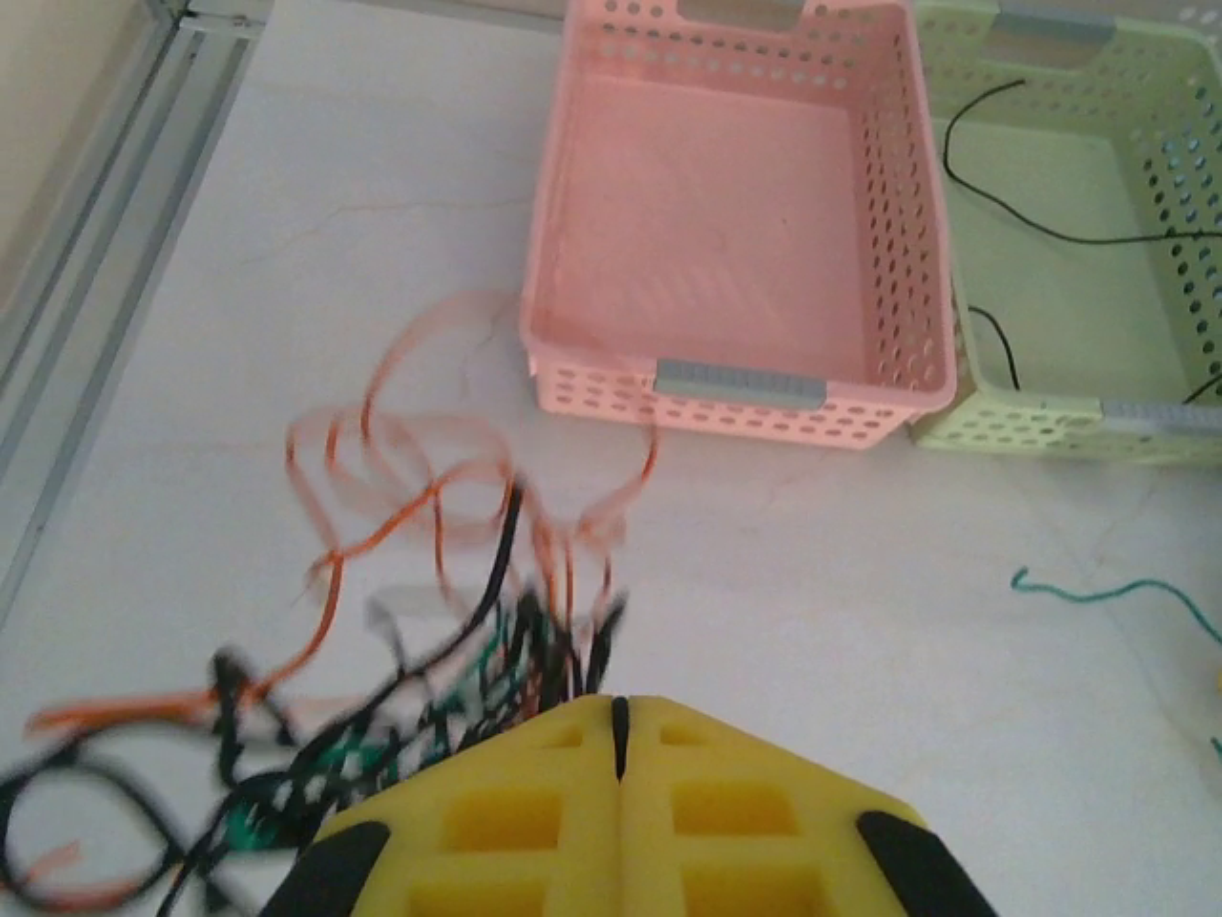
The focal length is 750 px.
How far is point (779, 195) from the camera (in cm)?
49.1
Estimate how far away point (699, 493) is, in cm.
40.9
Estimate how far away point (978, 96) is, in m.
0.52
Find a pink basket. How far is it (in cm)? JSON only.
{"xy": [913, 268], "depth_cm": 40.9}
